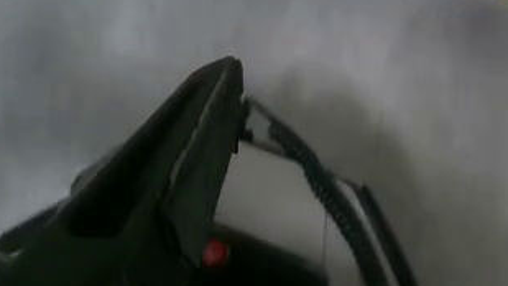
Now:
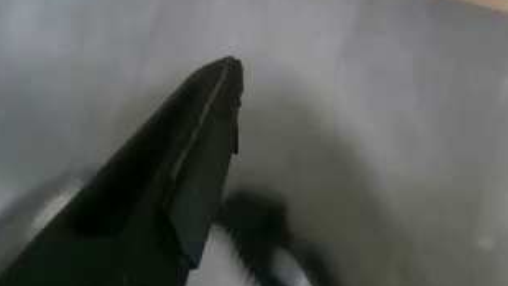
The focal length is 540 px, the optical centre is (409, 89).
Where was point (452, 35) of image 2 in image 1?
[483, 46]
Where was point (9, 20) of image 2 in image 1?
[110, 30]
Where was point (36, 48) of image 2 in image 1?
[130, 52]
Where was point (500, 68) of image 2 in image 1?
out of view
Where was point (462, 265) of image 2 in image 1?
[487, 243]
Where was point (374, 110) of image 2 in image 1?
[413, 107]
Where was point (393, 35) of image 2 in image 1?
[433, 45]
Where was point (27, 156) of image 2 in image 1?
[111, 142]
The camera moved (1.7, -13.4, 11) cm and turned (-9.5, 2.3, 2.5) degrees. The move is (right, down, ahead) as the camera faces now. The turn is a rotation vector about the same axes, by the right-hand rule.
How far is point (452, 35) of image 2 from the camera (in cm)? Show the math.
In image 1: (483, 46)
Lens distortion: small
Without the rotation = (483, 46) rotated by (9.5, -2.3, -2.5) degrees = (459, -49)
Parallax in y = -49 - 35 = -84 px
Pixels from centre = -49 - 89 = -138 px
Depth = (focal length × move down - pixels from centre × move ahead) / parallax = (540 × (-13.4) - (-138) × 11) / (-84) = (-7236 - (-1518)) / (-84) = -5718 / (-84) = 68.1 cm
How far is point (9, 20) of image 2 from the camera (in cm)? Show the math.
In image 1: (110, 30)
Lens distortion: small
Without the rotation = (110, 30) rotated by (9.5, -2.3, -2.5) degrees = (67, -51)
Parallax in y = -51 - 20 = -71 px
Pixels from centre = -51 - 89 = -140 px
Depth = (focal length × move down - pixels from centre × move ahead) / parallax = (540 × (-13.4) - (-140) × 11) / (-71) = (-7236 - (-1540)) / (-71) = -5696 / (-71) = 80.2 cm
